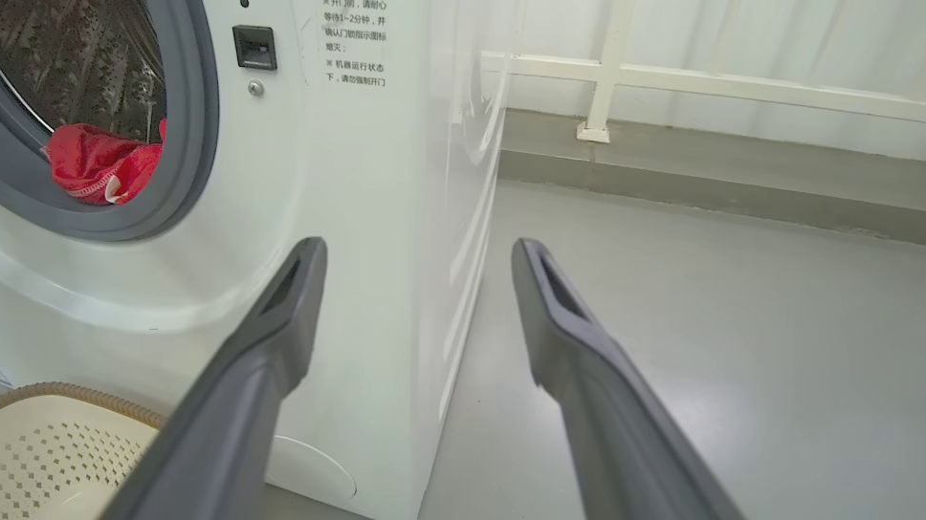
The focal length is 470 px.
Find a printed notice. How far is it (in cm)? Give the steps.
Pixel: (355, 35)
Edges: (319, 32), (389, 32)
Size in pixels = 389 - 319 = 70 px
True size ~ 3.3 cm
Distance = focal length * true size / size in pixels = 470 * 3.3 / 70 = 22.2 cm
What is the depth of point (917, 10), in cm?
88.7
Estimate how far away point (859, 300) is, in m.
0.775
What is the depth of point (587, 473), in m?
0.068
